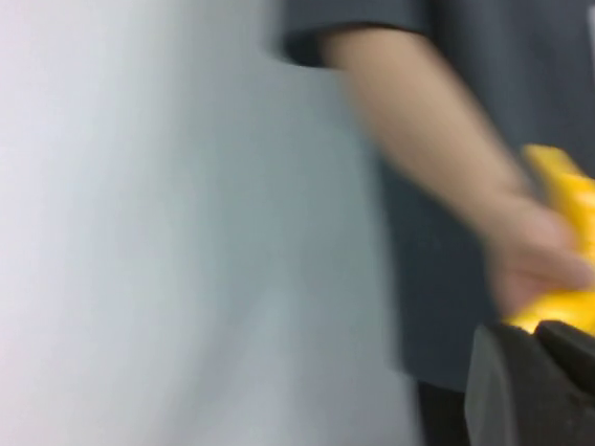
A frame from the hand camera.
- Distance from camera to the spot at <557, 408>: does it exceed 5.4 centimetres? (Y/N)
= Y.
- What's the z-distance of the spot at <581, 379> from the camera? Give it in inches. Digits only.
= 3.7
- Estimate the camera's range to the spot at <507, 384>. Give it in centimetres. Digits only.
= 8.7
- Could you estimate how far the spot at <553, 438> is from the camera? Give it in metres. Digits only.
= 0.071
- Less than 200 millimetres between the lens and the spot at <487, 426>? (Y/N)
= Y.
